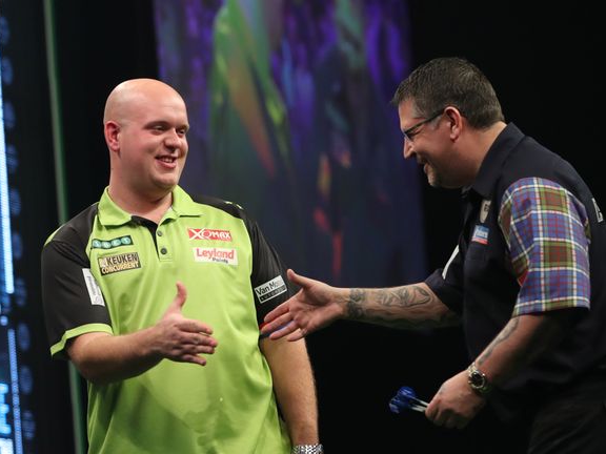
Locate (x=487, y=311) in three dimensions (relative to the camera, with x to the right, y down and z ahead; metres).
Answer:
(0.41, 0.19, 5.29)

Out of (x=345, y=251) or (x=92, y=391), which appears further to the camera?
(x=345, y=251)

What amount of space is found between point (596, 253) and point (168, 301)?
1.06 meters

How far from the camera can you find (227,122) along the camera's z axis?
30.9 feet

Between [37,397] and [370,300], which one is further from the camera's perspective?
[37,397]

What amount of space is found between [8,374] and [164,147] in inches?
72.3

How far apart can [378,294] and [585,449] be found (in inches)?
43.0

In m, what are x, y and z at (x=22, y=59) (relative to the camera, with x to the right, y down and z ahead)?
(-0.97, -0.58, 8.27)

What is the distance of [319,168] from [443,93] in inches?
183

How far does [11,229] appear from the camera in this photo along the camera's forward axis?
7.75 metres

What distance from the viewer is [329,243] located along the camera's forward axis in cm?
1018

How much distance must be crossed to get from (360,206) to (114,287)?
16.2 ft

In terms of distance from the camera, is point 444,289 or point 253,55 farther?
point 253,55

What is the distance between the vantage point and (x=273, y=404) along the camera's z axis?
5.88 metres

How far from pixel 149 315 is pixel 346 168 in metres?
4.93

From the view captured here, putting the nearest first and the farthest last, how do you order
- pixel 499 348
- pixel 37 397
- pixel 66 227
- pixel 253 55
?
pixel 499 348
pixel 66 227
pixel 37 397
pixel 253 55

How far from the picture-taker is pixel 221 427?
18.3 ft

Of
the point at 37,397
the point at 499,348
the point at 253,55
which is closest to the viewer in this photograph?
the point at 499,348

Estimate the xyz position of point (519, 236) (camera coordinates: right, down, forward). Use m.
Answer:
(0.45, 0.02, 4.95)

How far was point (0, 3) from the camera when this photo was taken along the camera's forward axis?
8.06 metres

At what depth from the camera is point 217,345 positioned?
5.29 metres

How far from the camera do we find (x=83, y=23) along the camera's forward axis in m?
9.10

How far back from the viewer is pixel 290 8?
10227 millimetres
